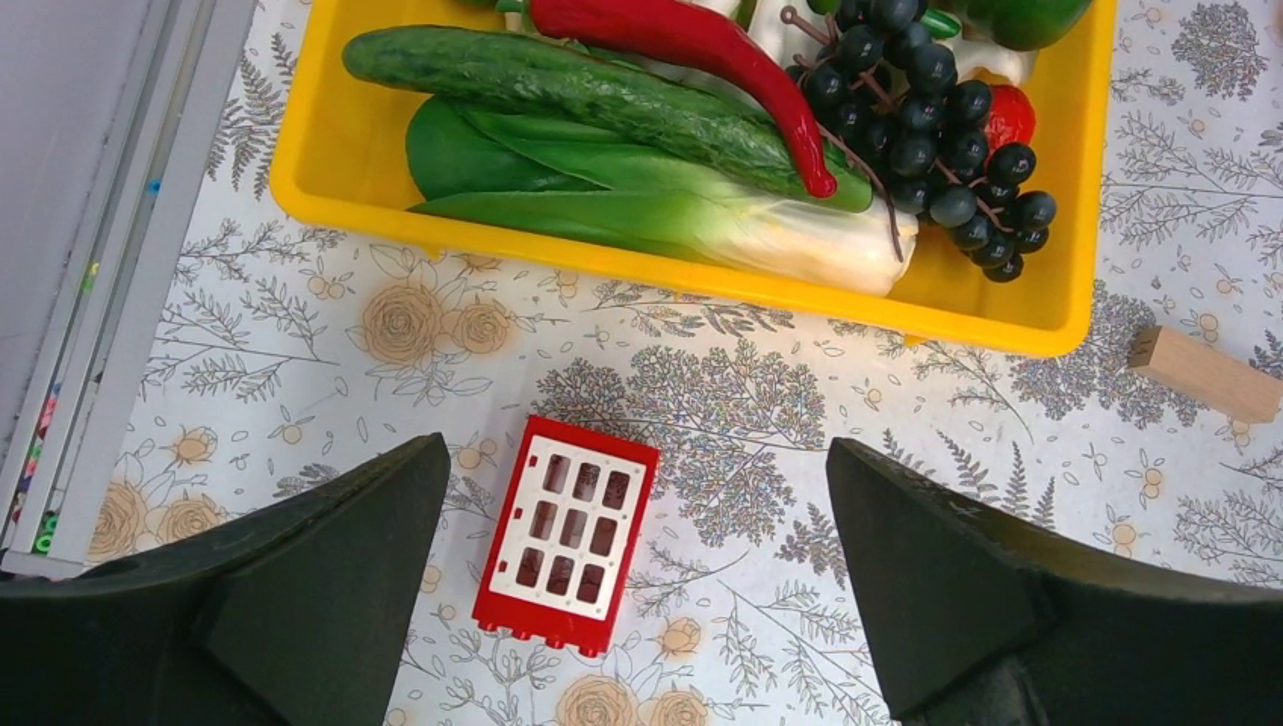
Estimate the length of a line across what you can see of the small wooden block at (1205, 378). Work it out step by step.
Actual size ≈ 2.8 cm
Opposite edges: (1195, 399), (1218, 352)
Size in the image = sqrt((1218 - 1195)^2 + (399 - 352)^2) = 52 px
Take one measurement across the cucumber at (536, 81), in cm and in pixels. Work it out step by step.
Actual size ≈ 20.5 cm
Opposite edges: (361, 33), (844, 166)
Size in the image = sqrt((844 - 361)^2 + (166 - 33)^2) = 501 px
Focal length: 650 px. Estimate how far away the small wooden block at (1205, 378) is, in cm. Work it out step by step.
Depth = focal length * actual size / size in the image = 650 * 2.8 / 52 = 35.0 cm
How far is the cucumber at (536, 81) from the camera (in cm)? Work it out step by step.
Depth = focal length * actual size / size in the image = 650 * 20.5 / 501 = 26.6 cm
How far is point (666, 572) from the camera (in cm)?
33.0
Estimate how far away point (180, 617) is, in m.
0.065
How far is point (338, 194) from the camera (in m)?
0.303
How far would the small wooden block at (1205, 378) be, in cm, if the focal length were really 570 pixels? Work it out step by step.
Depth = focal length * actual size / size in the image = 570 * 2.8 / 52 = 30.7 cm
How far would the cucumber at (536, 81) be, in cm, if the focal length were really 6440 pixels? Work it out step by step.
Depth = focal length * actual size / size in the image = 6440 * 20.5 / 501 = 263.5 cm
